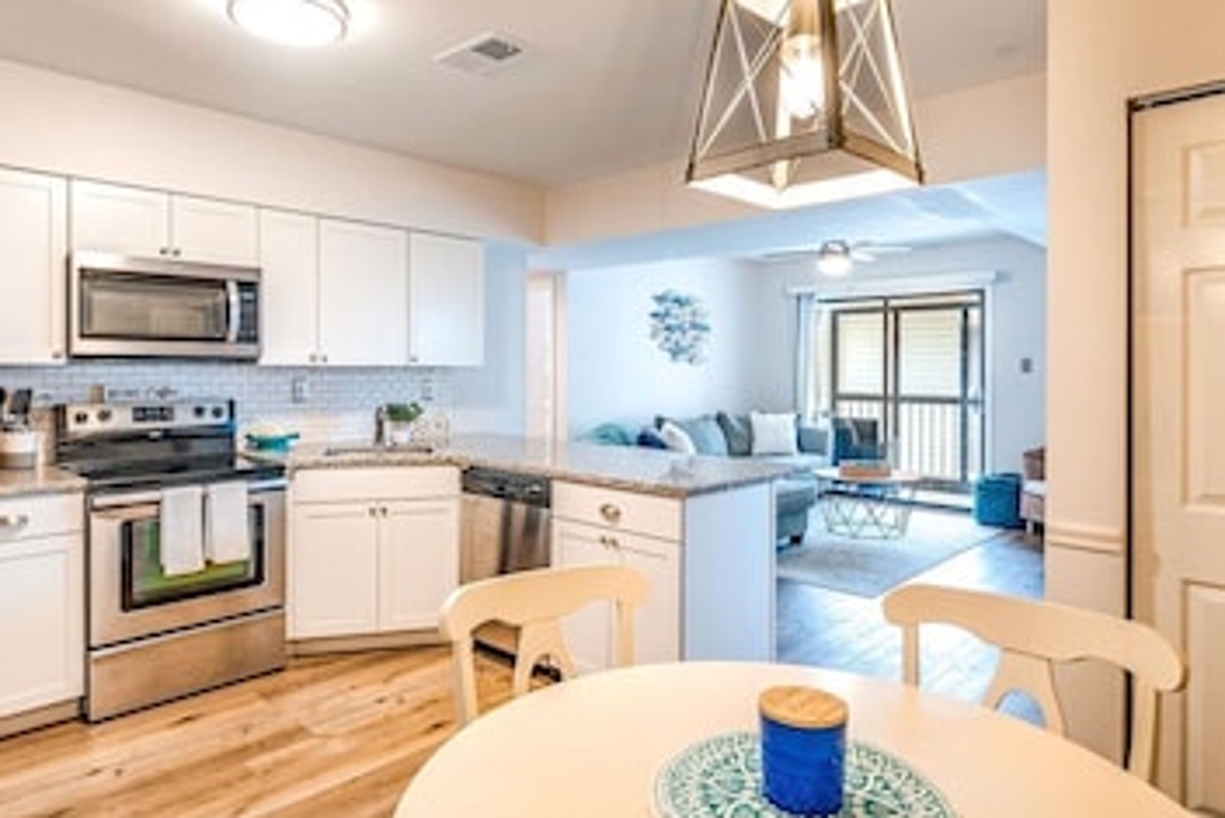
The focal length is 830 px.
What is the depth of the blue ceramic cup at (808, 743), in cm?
102.8
